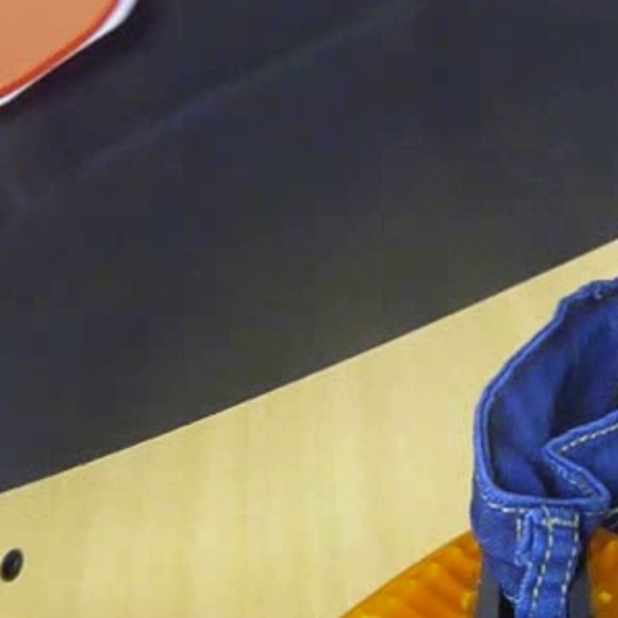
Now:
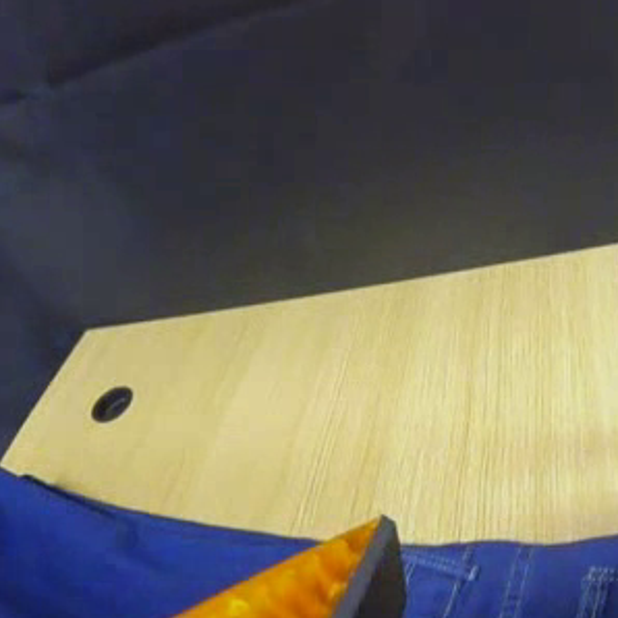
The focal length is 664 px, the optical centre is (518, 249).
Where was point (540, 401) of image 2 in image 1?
[292, 531]
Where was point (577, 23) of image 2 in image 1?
[186, 200]
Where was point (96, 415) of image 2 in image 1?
[3, 576]
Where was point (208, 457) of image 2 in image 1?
[85, 605]
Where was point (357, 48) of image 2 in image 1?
[30, 268]
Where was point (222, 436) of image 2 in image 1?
[88, 585]
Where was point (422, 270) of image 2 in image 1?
[196, 409]
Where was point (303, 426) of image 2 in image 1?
[137, 571]
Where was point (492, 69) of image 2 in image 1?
[141, 255]
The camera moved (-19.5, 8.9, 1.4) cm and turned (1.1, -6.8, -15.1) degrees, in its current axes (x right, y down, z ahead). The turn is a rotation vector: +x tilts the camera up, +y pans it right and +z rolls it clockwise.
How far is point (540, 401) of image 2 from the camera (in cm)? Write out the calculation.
Match in image 1: (292, 531)
Lens distortion: too large to triangulate
Depth by eye: about 45.4 cm
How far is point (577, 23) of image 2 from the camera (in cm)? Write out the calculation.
Match in image 1: (186, 200)
Lens distortion: too large to triangulate
Depth by eye: about 41.4 cm
